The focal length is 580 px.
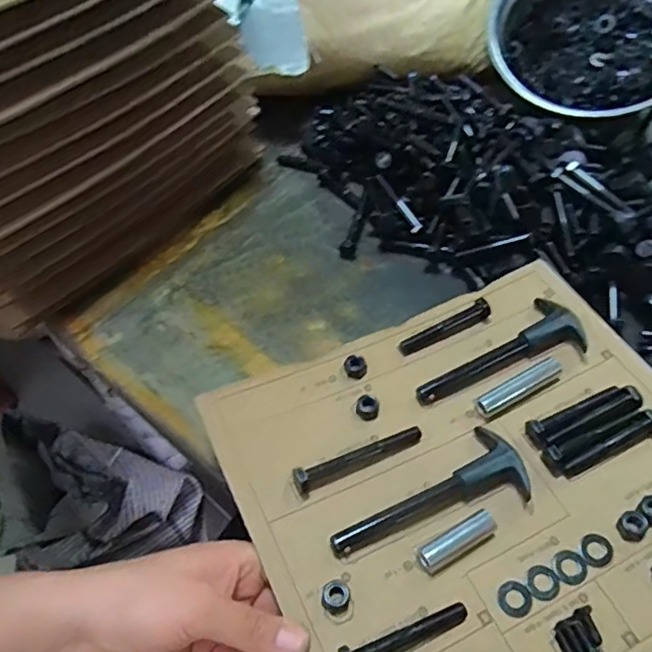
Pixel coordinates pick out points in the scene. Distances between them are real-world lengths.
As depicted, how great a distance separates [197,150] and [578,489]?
43.5 cm

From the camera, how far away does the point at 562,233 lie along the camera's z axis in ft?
1.626

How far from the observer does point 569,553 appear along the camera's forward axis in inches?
13.36

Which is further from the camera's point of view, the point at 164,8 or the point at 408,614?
the point at 164,8

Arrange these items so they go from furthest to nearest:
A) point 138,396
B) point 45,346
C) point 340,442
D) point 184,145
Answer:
point 45,346, point 184,145, point 138,396, point 340,442

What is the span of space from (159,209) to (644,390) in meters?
0.445

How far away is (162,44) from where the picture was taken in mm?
469

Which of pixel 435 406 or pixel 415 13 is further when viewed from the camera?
pixel 415 13

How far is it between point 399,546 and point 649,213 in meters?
0.350

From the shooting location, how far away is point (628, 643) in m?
0.308

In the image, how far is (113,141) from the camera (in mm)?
482

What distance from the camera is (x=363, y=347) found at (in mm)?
440

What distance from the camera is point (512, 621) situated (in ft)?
1.049

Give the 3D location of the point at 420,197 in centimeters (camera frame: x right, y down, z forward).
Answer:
(9.1, -12.0, 55.9)

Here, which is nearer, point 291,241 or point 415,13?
point 291,241

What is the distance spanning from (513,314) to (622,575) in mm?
198

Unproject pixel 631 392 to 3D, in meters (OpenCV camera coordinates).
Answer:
(0.206, 0.046, 0.382)

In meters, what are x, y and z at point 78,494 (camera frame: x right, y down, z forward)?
(-0.433, 0.298, 1.031)

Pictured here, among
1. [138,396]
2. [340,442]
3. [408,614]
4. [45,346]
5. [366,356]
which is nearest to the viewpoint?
[408,614]

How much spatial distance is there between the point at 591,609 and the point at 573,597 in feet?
0.038

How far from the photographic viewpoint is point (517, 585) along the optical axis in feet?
1.087

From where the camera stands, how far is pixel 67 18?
1.363ft

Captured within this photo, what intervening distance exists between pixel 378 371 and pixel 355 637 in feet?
0.595
